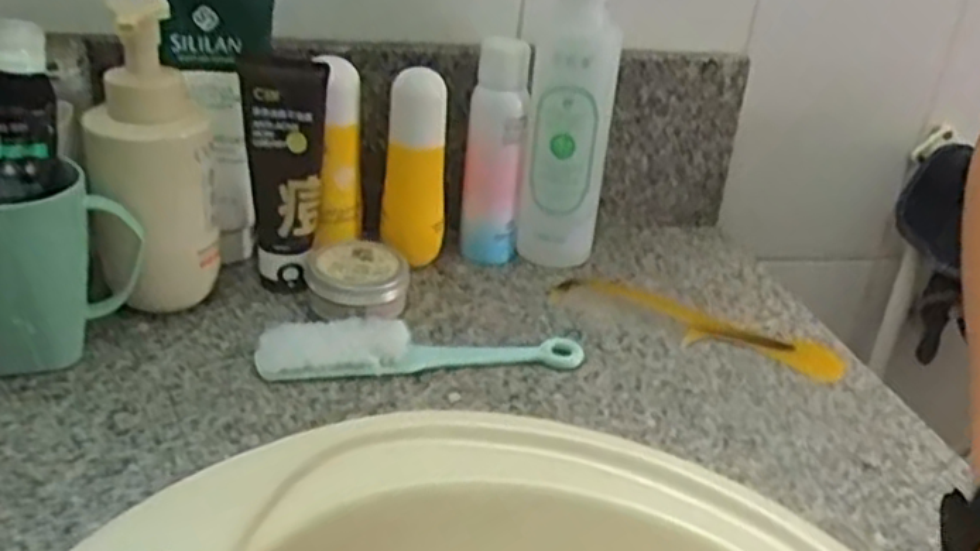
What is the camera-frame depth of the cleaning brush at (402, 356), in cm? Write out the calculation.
Edge pixels: (253, 354), (574, 340)
Actual size parallel to the image plane ≈ 20.8 cm
Size in the image = √((574 − 253)² + (354 − 340)²) = 321 px
Focal length ≈ 910 px
Depth = focal length × actual size / size in the image = 910 × 20.8 / 321 = 59.0 cm
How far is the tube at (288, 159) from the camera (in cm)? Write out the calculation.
Edge pixels: (282, 56), (282, 292)
Actual size parallel to the image plane ≈ 16.0 cm
Size in the image = 292 − 56 = 236 px
Depth = focal length × actual size / size in the image = 910 × 16.0 / 236 = 61.7 cm
